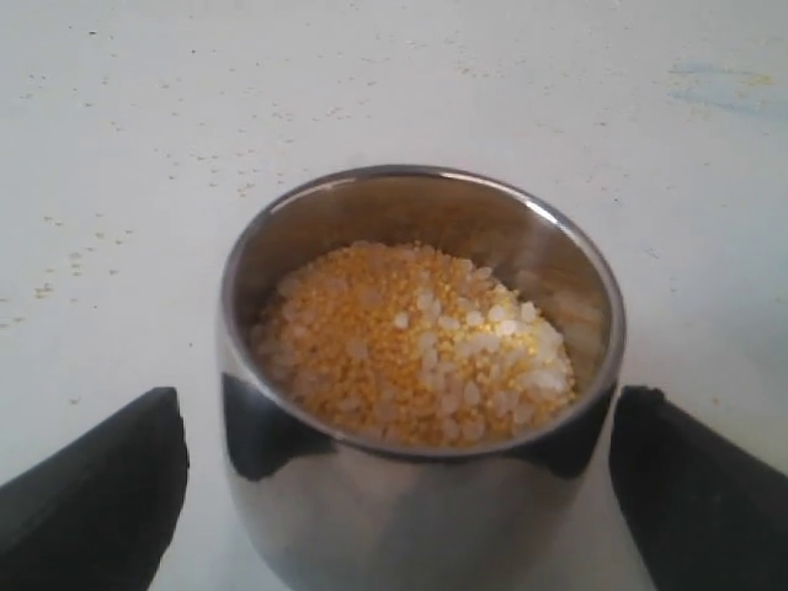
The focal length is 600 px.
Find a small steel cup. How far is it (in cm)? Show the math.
Pixel: (346, 511)
Opposite edges: (222, 377), (616, 377)
Apparent span = 616 − 222 = 394 px
Real span ≈ 6.1 cm
Depth = focal length × real span / apparent span = 600 × 6.1 / 394 = 9.3 cm
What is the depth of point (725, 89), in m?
0.336
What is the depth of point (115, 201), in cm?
22.9
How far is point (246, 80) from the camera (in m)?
0.308
